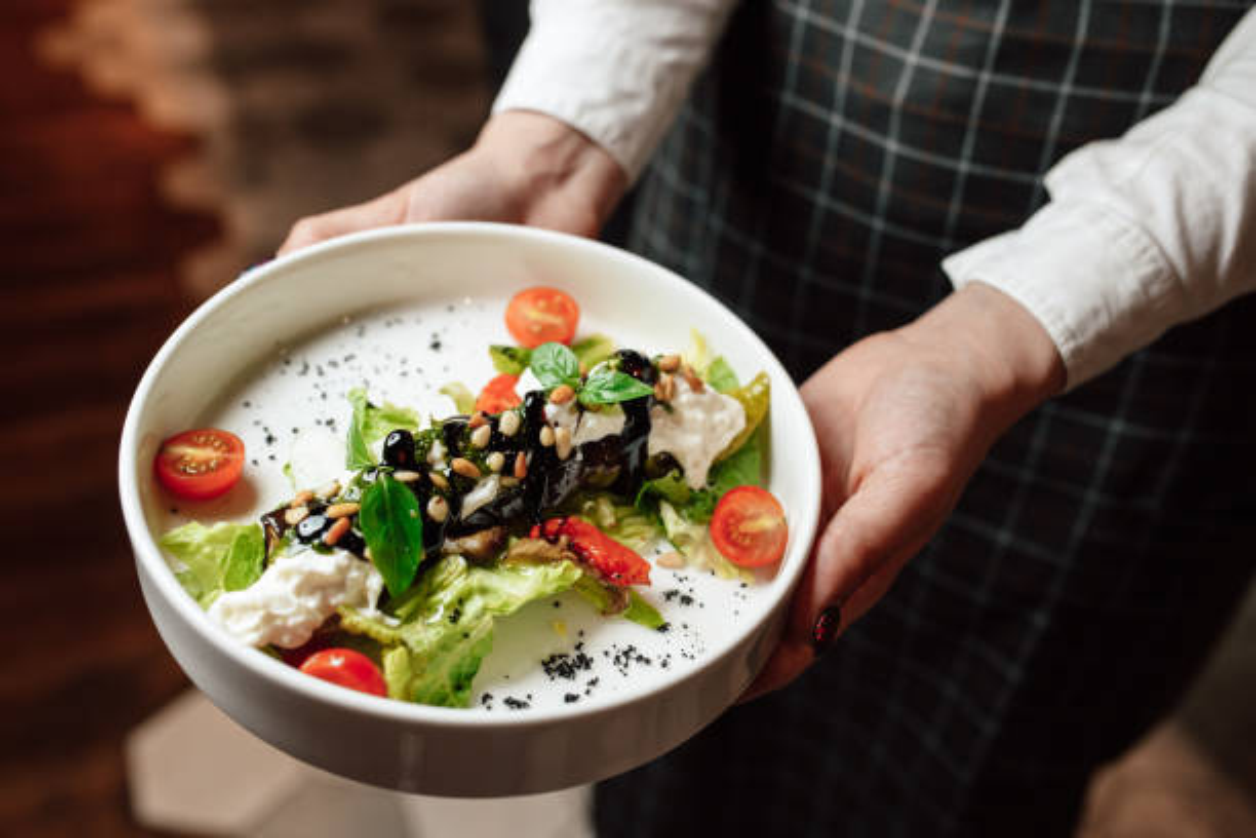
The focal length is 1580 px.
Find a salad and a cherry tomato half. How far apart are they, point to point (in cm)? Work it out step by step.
Salad: pixel (487, 510), depth ≈ 55.1 cm
Cherry tomato half: pixel (200, 463), depth ≈ 55.4 cm
Gap across the image ≈ 10.2 cm
Depth gap = 55.4 - 55.1 = 0.3 cm
Total distance = √(gap across the image² + depth gap²) = √(10.2² + 0.3²) = 10.2 cm
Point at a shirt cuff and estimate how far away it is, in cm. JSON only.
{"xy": [1080, 282], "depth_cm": 62.0}
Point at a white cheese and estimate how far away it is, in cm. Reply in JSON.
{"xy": [296, 596], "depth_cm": 50.9}
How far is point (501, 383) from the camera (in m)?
0.599
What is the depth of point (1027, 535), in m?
0.793
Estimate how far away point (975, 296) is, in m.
0.640
